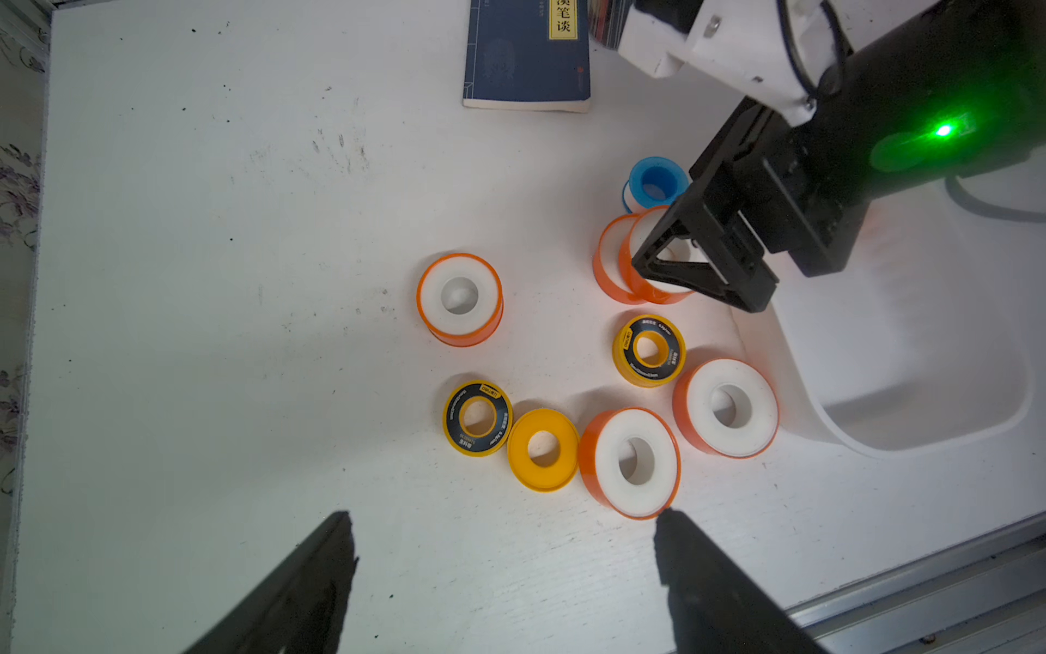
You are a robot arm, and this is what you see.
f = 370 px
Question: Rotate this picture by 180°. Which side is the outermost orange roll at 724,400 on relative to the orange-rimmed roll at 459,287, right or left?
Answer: left

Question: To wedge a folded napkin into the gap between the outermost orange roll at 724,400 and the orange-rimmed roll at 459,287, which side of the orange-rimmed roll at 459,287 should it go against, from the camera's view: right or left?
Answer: right

